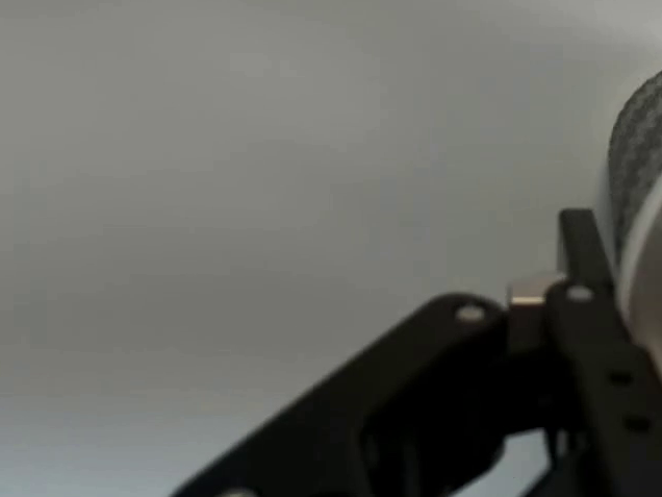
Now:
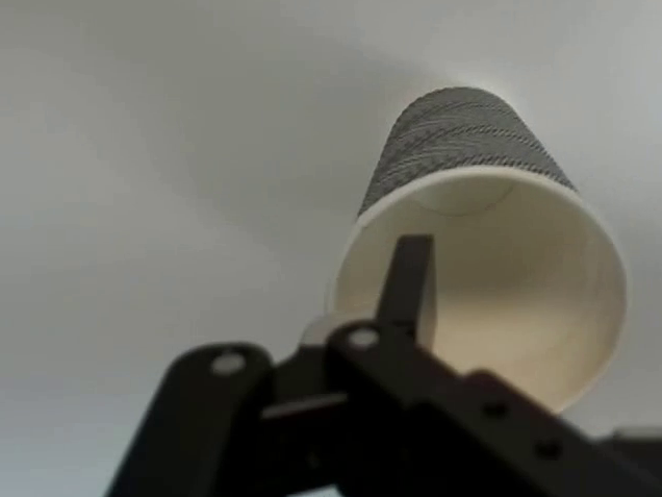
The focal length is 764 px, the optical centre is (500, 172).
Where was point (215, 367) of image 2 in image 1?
on the gripper
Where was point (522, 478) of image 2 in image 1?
on the gripper
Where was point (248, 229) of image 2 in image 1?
hidden
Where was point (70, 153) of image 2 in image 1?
[237, 215]
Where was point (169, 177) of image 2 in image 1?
[349, 241]
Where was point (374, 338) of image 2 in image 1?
on the gripper
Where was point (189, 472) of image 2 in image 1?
on the gripper
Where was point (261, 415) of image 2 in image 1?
on the gripper
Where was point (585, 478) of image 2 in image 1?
on the gripper
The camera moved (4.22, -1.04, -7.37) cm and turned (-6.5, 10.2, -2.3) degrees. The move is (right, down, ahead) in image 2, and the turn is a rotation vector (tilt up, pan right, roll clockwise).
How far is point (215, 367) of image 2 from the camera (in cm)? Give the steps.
In image 1: it moves with the camera, so can't triangulate
Depth by eye ≈ 10.5 cm
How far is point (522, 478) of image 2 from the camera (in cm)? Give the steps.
In image 1: it moves with the camera, so can't triangulate
Depth by eye ≈ 8.1 cm
